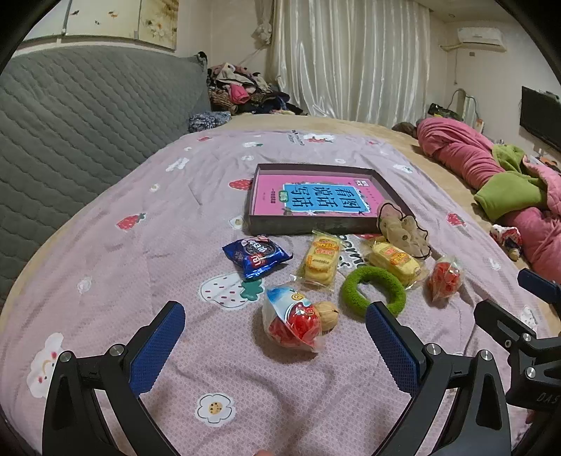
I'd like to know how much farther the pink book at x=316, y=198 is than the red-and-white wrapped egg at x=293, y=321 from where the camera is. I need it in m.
0.26 m
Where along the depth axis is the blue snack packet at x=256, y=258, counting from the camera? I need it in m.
0.27 m
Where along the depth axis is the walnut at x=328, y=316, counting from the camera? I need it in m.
0.21 m
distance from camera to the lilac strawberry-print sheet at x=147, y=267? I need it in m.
0.27 m
